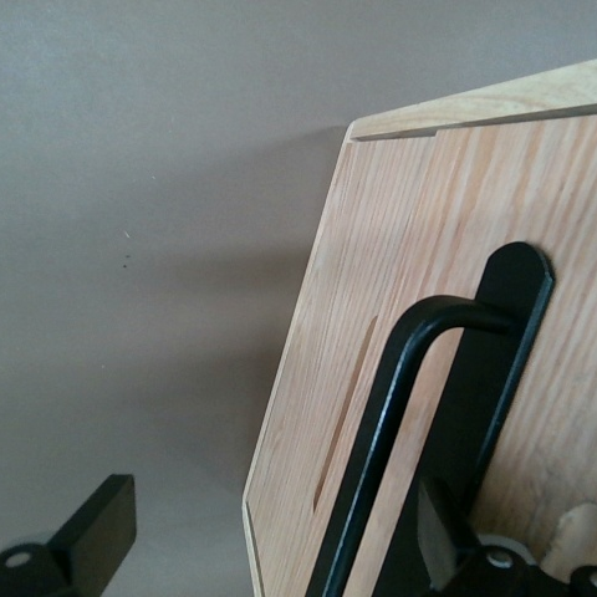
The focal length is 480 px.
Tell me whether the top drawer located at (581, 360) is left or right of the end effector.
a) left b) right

b

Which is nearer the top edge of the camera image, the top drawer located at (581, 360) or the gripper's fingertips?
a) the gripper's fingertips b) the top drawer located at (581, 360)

b

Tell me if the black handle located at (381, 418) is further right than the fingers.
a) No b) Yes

b

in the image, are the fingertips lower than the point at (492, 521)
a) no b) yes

a

